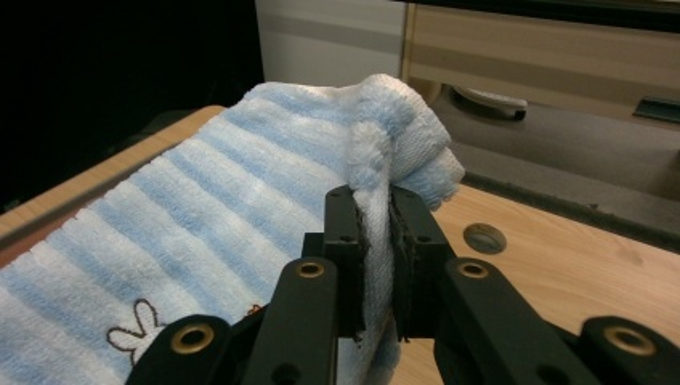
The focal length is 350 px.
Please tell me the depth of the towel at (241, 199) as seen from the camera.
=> approx. 0.145 meters
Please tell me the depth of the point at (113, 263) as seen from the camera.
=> approx. 0.120 meters
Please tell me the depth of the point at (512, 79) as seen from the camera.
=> approx. 1.230 meters
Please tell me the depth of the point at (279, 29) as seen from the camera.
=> approx. 1.571 meters
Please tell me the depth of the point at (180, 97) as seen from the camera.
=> approx. 1.570 meters
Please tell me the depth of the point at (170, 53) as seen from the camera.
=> approx. 1.458 meters
